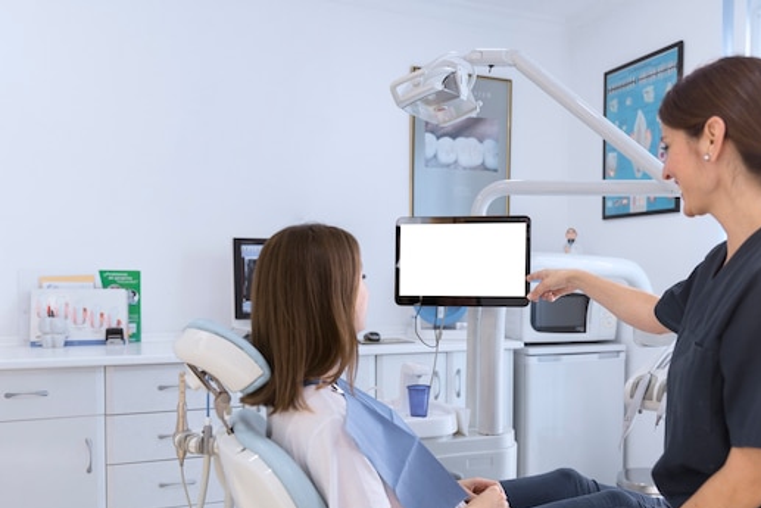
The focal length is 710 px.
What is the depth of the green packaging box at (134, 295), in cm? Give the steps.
Opposite edges: (129, 269), (129, 342)
Real span ≈ 28.8 cm
Span in the image = 342 − 269 = 73 px
Distance from the camera = focal length × real span / span in the image = 710 × 28.8 / 73 = 280.1 cm
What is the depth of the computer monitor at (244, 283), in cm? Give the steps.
Opposite edges: (248, 237), (248, 319)
Real span ≈ 33.8 cm
Span in the image = 319 − 237 = 82 px
Distance from the camera = focal length × real span / span in the image = 710 × 33.8 / 82 = 292.7 cm
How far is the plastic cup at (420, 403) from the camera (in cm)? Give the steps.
Opposite edges: (418, 383), (418, 417)
Real span ≈ 8.3 cm
Span in the image = 417 − 383 = 34 px
Distance from the camera = focal length × real span / span in the image = 710 × 8.3 / 34 = 173.3 cm
